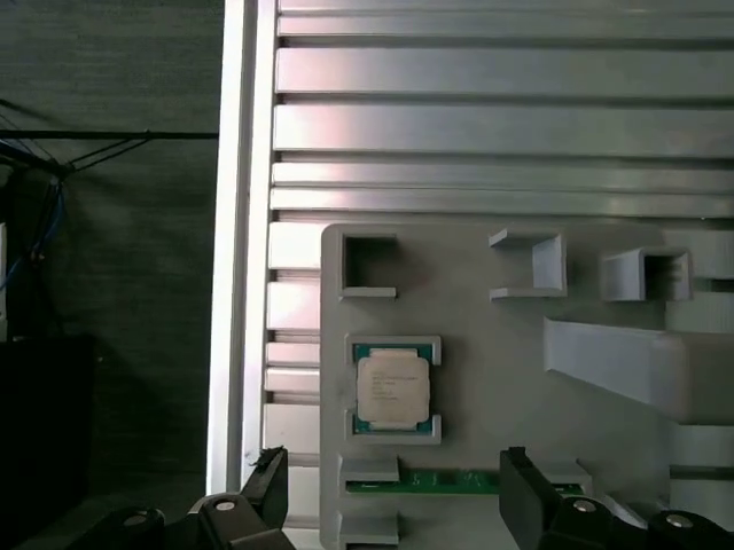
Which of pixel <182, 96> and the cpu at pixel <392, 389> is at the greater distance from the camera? Farther: pixel <182, 96>
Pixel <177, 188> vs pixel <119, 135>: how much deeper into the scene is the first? That's about 16.3 centimeters.
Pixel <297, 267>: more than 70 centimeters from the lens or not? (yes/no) no
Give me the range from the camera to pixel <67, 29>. 122.7 centimeters, roughly.
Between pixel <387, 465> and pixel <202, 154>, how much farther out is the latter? Estimated 90.6 centimeters.
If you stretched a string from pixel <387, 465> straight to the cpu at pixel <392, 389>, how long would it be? About 4.6 centimeters.
